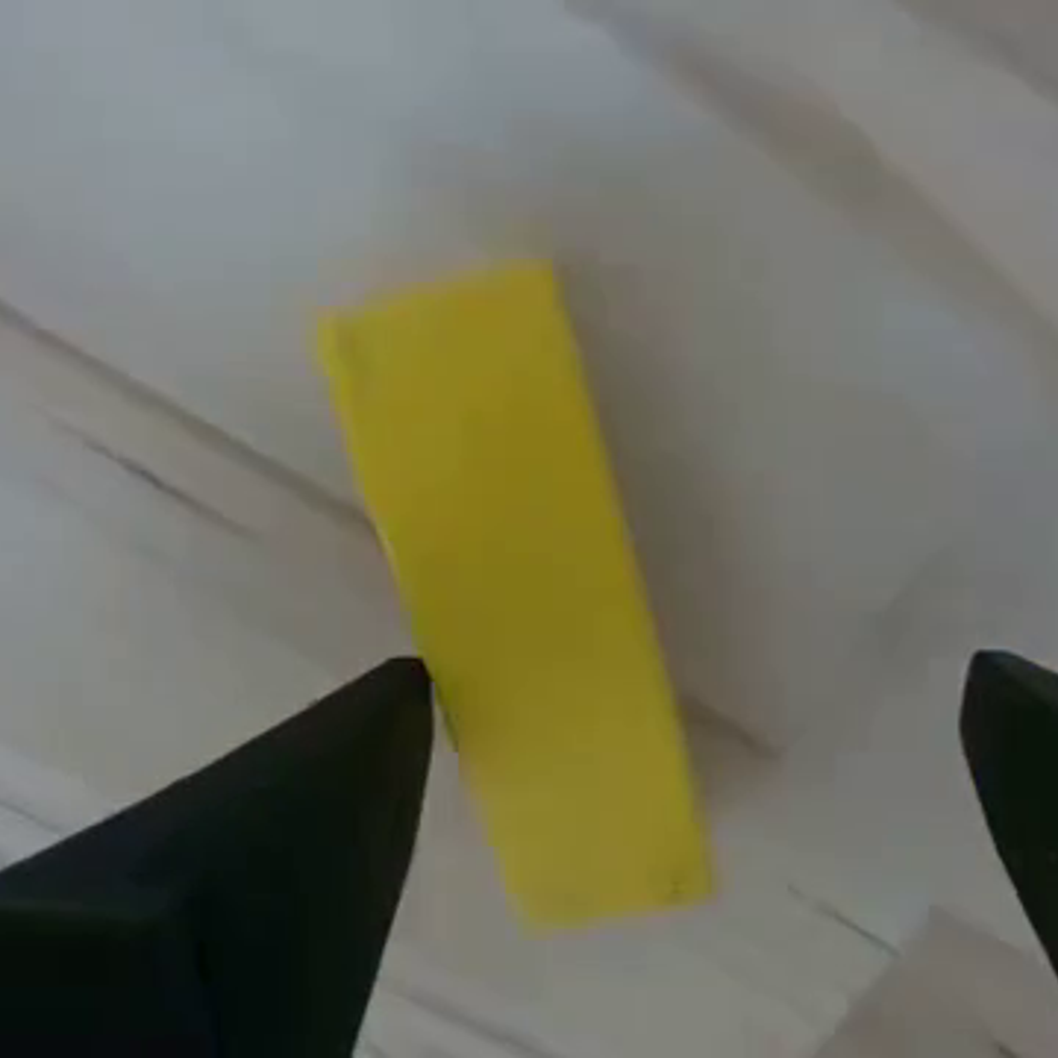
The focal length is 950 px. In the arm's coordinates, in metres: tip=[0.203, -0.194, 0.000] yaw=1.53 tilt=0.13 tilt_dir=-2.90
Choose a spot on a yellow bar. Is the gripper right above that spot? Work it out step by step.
Yellow bar: pixel (509, 589)
Where the gripper would land: (700, 656)
Error right in the picture ≈ -0.023 m
Error up in the picture ≈ 0.014 m
Picture right, in the arm's axes = (cos(yaw), sin(yaw)) = (cos(1.53), sin(1.53)) = (0.041, 0.999)
Picture up, in the arm's axes = (-sin(yaw), cos(yaw)) = (-0.999, 0.041)
Move = error right × picture right + error up × picture up = -0.023 × (0.041, 0.999) + 0.014 × (-0.999, 0.041) = (-0.015, -0.022) m
Goal = tip + move = (0.203, -0.194) + (-0.015, -0.022) = (0.188, -0.216) m
Length of the move = √((-0.015)² + (-0.022)²) = 0.027 m
Lined up (within 0.02 m)? 0.027 ≥ 0.02, so no
